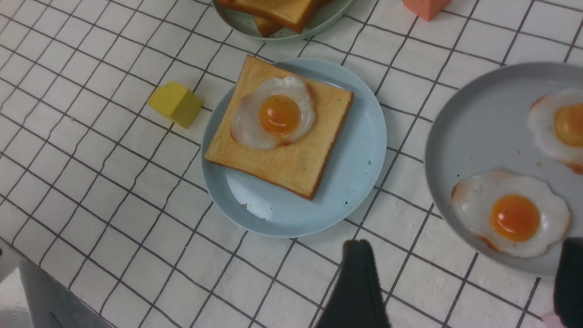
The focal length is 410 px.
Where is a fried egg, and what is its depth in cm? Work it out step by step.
Location: (273, 114)
Endpoints: (231, 125), (312, 101)
Apparent size = sqrt((312 - 231)^2 + (125 - 101)^2) = 84 px
Physical size: about 8.6 cm
Distance from the camera = focal length * physical size / apparent size = 410 * 8.6 / 84 = 42.0 cm
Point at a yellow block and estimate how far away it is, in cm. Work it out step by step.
Location: (175, 104)
Endpoints: (166, 117), (186, 87)
Apparent size = sqrt((186 - 166)^2 + (117 - 87)^2) = 36 px
Physical size: about 3.8 cm
Distance from the camera = focal length * physical size / apparent size = 410 * 3.8 / 36 = 43.3 cm
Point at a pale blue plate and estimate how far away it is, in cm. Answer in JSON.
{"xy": [360, 150], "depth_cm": 40.6}
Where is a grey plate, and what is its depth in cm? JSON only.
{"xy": [473, 114], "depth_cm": 38.6}
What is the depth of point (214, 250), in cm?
41.4
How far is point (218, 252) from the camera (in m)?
0.41
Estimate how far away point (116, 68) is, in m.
0.53
